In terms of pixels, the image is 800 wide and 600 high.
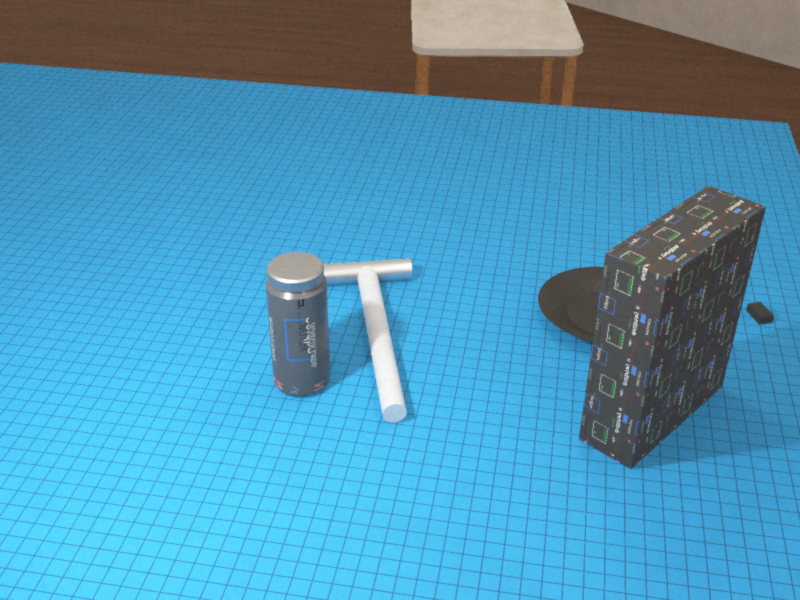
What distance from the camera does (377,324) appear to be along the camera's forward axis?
44.07 inches

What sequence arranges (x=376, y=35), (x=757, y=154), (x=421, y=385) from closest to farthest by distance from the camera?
(x=421, y=385), (x=757, y=154), (x=376, y=35)

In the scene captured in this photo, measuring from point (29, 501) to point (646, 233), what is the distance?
2.038 ft

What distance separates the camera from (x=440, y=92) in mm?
3448

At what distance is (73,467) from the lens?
964 millimetres

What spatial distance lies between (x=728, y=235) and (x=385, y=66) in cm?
287.7

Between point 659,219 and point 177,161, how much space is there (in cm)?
83.5

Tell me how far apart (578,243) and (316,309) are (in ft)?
1.52

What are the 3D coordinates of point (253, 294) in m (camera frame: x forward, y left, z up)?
(1.213, 0.179, 0.007)

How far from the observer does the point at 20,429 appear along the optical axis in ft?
3.31

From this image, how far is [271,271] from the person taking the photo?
982mm

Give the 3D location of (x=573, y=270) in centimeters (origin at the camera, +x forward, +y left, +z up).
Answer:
(122.9, -21.5, 3.6)

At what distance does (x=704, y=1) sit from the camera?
3818 millimetres

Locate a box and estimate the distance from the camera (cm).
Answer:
(667, 322), 88.1 cm

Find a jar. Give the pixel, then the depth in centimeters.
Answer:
(298,323), 99.4 centimeters

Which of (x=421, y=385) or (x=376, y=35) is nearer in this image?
(x=421, y=385)

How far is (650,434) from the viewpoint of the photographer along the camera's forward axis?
3.169ft

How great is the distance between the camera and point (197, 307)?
1189mm

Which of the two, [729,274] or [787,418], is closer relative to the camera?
[729,274]
